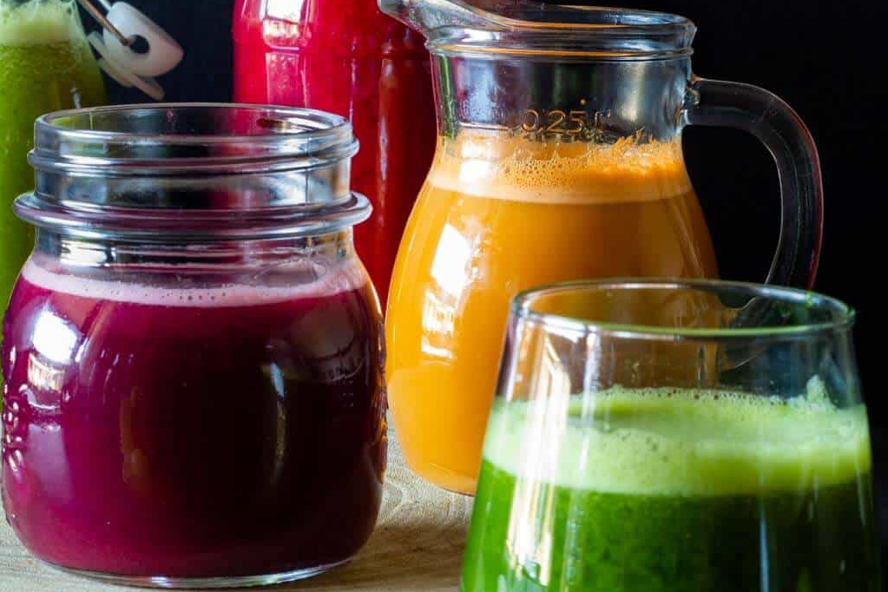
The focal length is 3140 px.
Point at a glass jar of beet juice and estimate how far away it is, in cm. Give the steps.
Position in the image: (194, 347)
Opposite edges: (194, 103), (194, 582)
Size in the image = 582 - 103 = 479 px
Physical size ≈ 10.3 cm
Depth = focal length × physical size / size in the image = 3140 × 10.3 / 479 = 67.5 cm
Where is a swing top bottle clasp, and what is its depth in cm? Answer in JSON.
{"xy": [115, 19], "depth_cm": 85.0}
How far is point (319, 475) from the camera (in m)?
0.679
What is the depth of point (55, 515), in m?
0.679
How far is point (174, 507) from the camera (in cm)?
67.1
